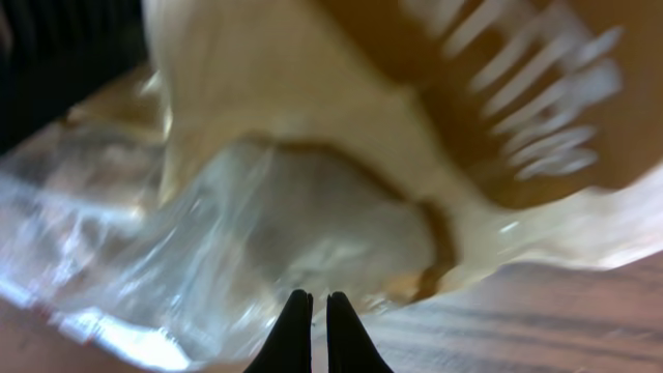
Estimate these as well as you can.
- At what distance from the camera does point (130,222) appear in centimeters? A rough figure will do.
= 14
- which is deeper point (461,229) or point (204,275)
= point (204,275)
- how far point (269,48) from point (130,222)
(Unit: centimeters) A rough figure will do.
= 9
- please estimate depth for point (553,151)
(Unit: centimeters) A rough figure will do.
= 9
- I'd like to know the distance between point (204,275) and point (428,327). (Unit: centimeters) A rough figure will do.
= 9
